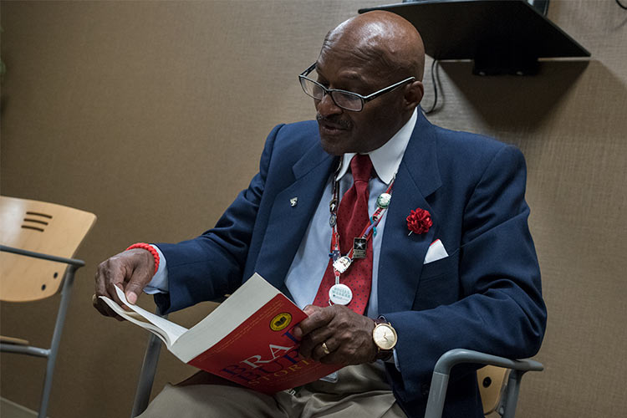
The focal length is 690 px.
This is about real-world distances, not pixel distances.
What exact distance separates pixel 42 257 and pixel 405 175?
4.31ft

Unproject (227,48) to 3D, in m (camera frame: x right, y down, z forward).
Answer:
(-0.36, -0.67, 2.89)

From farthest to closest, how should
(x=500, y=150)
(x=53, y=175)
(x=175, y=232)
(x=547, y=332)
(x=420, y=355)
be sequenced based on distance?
1. (x=53, y=175)
2. (x=175, y=232)
3. (x=547, y=332)
4. (x=500, y=150)
5. (x=420, y=355)

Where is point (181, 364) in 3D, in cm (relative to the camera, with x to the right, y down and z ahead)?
(-54, 64, 285)

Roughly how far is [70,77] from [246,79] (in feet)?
3.77

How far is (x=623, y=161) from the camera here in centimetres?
193

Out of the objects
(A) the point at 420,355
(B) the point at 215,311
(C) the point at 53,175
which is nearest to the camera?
(B) the point at 215,311

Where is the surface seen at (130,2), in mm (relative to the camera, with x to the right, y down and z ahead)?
(-862, -977, 3271)

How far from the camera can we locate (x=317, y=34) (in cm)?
262

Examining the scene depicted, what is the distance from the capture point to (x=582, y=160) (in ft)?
6.56

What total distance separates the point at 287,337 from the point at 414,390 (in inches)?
12.9

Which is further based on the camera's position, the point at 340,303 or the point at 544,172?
the point at 544,172

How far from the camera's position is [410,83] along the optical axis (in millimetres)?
1558

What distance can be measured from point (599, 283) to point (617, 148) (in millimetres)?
383

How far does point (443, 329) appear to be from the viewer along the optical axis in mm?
1342

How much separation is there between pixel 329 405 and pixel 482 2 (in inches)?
42.7

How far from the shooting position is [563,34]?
187cm

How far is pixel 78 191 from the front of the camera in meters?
3.34

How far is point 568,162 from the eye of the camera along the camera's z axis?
2023 mm

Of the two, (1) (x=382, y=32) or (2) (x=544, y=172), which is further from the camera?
(2) (x=544, y=172)

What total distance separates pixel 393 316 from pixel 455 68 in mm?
1179

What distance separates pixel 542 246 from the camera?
206cm

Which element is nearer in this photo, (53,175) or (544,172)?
(544,172)
